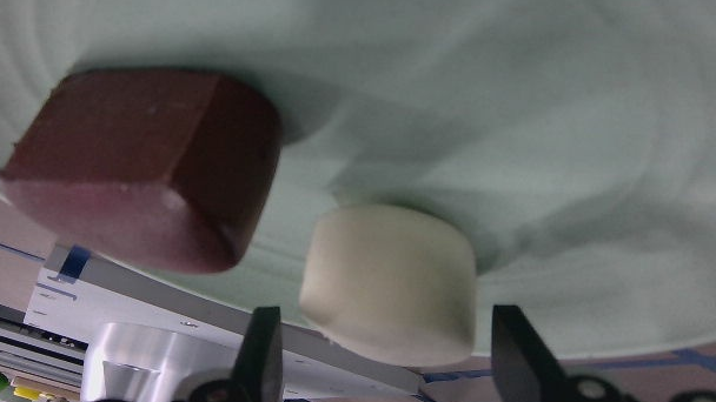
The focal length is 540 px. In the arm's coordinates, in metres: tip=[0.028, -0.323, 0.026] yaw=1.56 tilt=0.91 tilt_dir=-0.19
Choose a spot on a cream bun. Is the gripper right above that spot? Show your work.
Cream bun: at (392, 285)
Going straight down, the gripper lands at: (384, 334)
Gap right in the picture ≈ 0.000 m
Gap up in the picture ≈ 0.028 m
Picture right, in the arm's axes = (cos(yaw), sin(yaw)) = (cos(1.56), sin(1.56)) = (0.011, 1.000)
Picture up, in the arm's axes = (-sin(yaw), cos(yaw)) = (-1.000, 0.011)
Move = gap right × picture right + gap up × picture up = 0.000 × (0.011, 1.000) + 0.028 × (-1.000, 0.011) = (-0.028, 0.000) m
New position = tip + move = (0.028, -0.323) + (-0.028, 0.000) = (0.000, -0.323) m
Distance to move = √((-0.028)² + 0.000²) = 0.028 m
Lined up (within 0.02 m)? 0.028 ≥ 0.02, so no
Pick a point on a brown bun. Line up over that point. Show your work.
Brown bun: at (152, 166)
Going straight down, the gripper lands at: (384, 334)
Gap right in the picture ≈ -0.049 m
Gap up in the picture ≈ 0.077 m
Picture right, in the arm's axes = (cos(yaw), sin(yaw)) = (cos(1.56), sin(1.56)) = (0.011, 1.000)
Picture up, in the arm's axes = (-sin(yaw), cos(yaw)) = (-1.000, 0.011)
Move = gap right × picture right + gap up × picture up = -0.049 × (0.011, 1.000) + 0.077 × (-1.000, 0.011) = (-0.078, -0.048) m
New position = tip + move = (0.028, -0.323) + (-0.078, -0.048) = (-0.050, -0.371) m
Distance to move = √((-0.078)² + (-0.048)²) = 0.092 m
Lined up before moving (within 0.02 m)? 0.092 ≥ 0.02, so no
